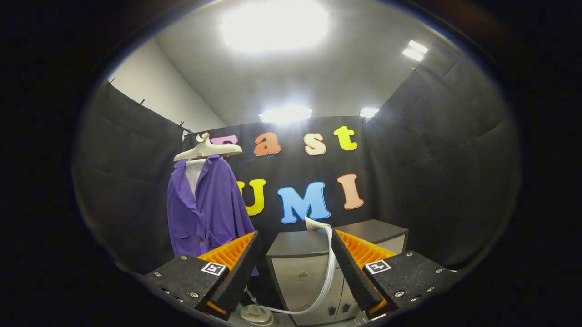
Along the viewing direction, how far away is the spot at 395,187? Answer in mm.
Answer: The depth is 815 mm.
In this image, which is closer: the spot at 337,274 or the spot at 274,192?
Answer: Closer: the spot at 337,274
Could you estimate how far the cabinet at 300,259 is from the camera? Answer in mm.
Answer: Estimated at 409 mm.
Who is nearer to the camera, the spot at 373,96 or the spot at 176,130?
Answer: The nearer one is the spot at 176,130.
